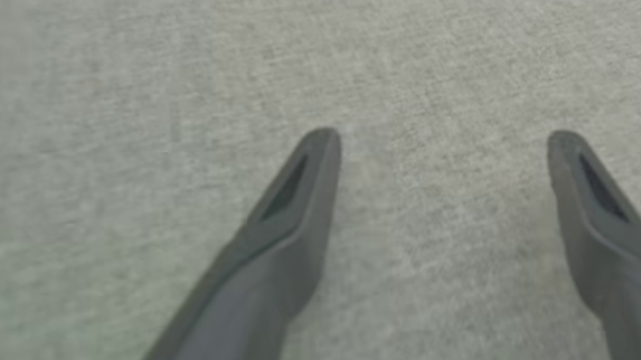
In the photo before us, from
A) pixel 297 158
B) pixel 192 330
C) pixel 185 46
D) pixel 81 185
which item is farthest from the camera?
pixel 185 46

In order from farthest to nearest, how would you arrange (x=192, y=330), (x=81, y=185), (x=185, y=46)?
(x=185, y=46) > (x=81, y=185) > (x=192, y=330)

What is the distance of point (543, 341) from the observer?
92mm

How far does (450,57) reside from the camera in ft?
0.436

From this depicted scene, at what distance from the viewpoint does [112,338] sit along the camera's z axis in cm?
10.2

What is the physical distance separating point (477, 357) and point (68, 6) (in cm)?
13.8

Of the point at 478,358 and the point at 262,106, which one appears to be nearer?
the point at 478,358

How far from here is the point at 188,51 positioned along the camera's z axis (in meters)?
0.143

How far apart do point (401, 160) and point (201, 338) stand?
5.7cm

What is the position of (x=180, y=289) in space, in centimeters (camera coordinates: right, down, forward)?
(-2.3, 1.8, 10.5)

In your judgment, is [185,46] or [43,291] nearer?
[43,291]

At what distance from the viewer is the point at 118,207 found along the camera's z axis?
11.7 cm

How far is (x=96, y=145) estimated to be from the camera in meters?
0.127

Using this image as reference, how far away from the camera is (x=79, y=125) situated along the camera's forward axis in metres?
0.131

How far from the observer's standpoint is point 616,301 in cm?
6.8

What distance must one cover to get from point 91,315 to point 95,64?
65 mm

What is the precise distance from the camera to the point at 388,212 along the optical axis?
0.109 metres

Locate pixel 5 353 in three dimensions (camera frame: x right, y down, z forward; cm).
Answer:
(-4.9, 2.7, 10.3)

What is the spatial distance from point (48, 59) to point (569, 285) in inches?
5.10

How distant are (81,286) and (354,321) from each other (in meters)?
0.047

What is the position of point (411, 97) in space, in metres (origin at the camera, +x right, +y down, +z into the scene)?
(0.021, -0.019, 0.126)

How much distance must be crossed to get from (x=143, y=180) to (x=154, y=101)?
22 mm

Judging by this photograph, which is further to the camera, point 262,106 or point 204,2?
point 204,2
